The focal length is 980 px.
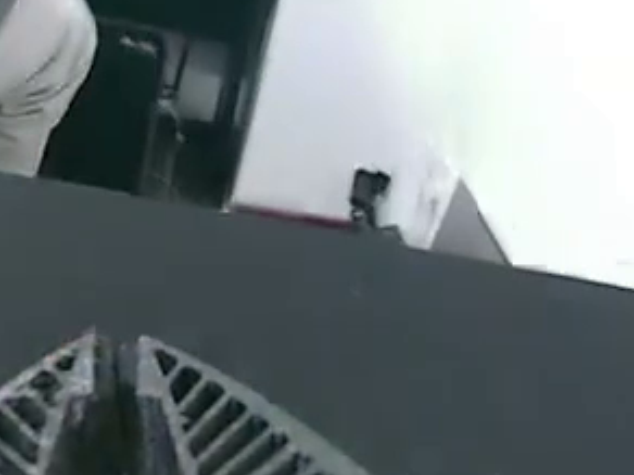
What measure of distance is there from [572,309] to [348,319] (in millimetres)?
108

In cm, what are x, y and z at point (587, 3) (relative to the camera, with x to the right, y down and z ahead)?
(38.7, -34.0, 148.9)

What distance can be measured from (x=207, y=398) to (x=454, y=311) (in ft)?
1.036

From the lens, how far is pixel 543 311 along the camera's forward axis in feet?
1.445

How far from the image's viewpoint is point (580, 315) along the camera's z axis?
44.4 cm

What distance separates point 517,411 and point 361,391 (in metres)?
0.059

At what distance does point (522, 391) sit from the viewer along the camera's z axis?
38.6cm

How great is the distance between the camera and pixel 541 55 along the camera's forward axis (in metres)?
1.596

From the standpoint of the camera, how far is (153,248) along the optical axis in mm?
413

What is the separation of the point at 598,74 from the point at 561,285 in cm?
106.0

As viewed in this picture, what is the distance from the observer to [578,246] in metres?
1.455

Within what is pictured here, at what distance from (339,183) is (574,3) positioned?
2.772 feet

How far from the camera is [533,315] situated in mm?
435

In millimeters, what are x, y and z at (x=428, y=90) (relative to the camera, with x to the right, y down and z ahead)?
(216, -288, 1962)

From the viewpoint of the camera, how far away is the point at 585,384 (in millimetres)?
401

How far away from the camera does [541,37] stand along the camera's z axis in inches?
62.90

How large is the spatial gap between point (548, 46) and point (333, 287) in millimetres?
1248

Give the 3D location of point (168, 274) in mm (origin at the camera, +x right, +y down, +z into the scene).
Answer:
(-60, 15, 399)
